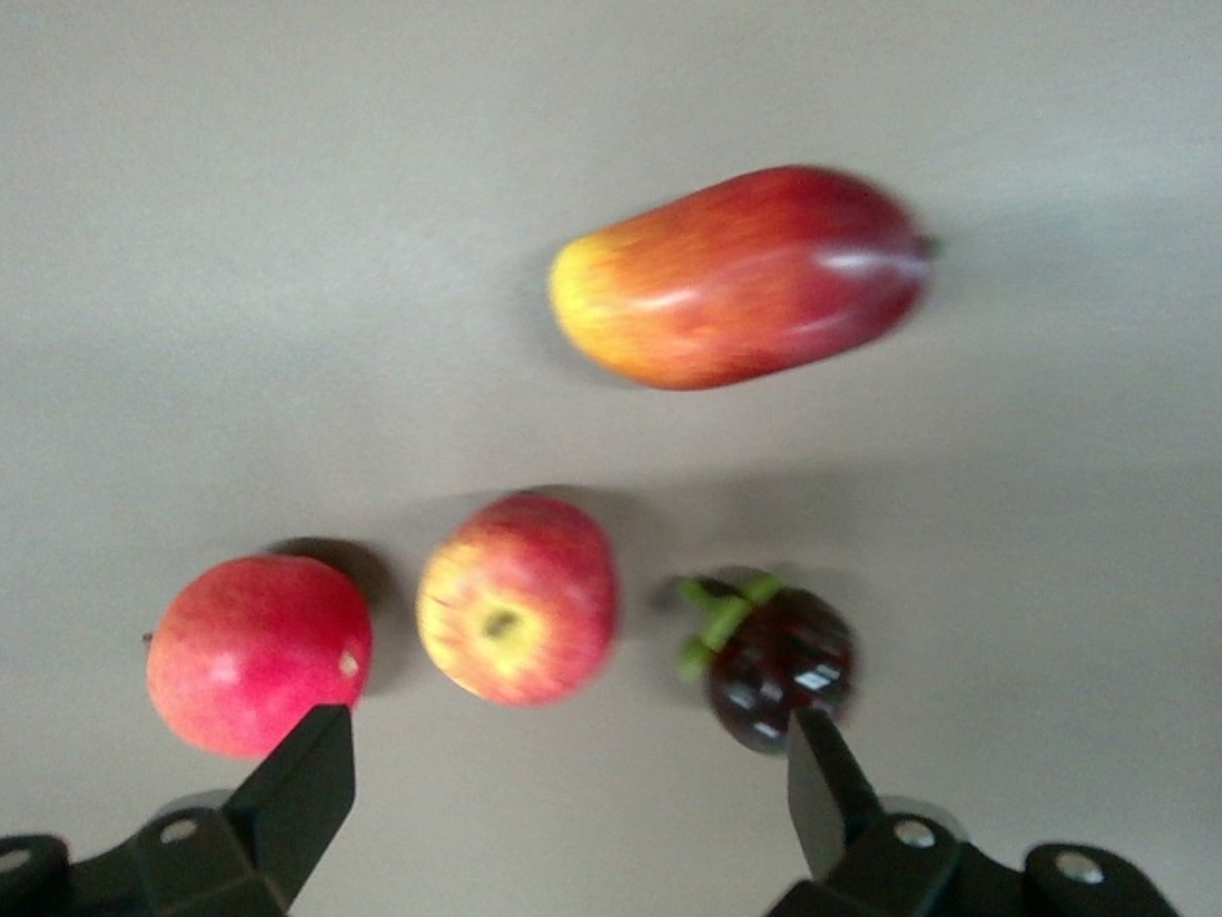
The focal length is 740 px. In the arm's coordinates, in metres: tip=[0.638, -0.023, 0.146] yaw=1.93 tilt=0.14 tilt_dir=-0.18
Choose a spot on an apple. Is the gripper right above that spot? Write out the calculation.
Apple: pixel (518, 600)
Where the gripper would land: (606, 593)
Gap right in the picture ≈ -0.028 m
Gap up in the picture ≈ 0.001 m
Picture right, in the arm's axes = (cos(yaw), sin(yaw)) = (cos(1.93), sin(1.93)) = (-0.352, 0.936)
Picture up, in the arm's axes = (-sin(yaw), cos(yaw)) = (-0.936, -0.352)
Move = gap right * picture right + gap up * picture up = -0.028 * (-0.352, 0.936) + 0.001 * (-0.936, -0.352) = (0.009, -0.027) m
Goal = tip + move = (0.638, -0.023) + (0.009, -0.027) = (0.647, -0.050) m
Distance to move = sqrt(0.009^2 + (-0.027)^2) = 0.028 m
Lined up (within 0.02 m)? 0.028 >= 0.02, so no
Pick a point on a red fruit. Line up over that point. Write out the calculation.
Red fruit: pixel (260, 652)
Where the gripper would land: (606, 593)
Gap right in the picture ≈ -0.121 m
Gap up in the picture ≈ -0.020 m
Picture right, in the arm's axes = (cos(yaw), sin(yaw)) = (cos(1.93), sin(1.93)) = (-0.352, 0.936)
Picture up, in the arm's axes = (-sin(yaw), cos(yaw)) = (-0.936, -0.352)
Move = gap right * picture right + gap up * picture up = -0.121 * (-0.352, 0.936) + (-0.020) * (-0.936, -0.352) = (0.061, -0.106) m
Goal = tip + move = (0.638, -0.023) + (0.061, -0.106) = (0.699, -0.129) m
Distance to move = sqrt(0.061^2 + (-0.106)^2) = 0.122 m
Lined up before the move (within 0.02 m)? 0.122 >= 0.02, so no
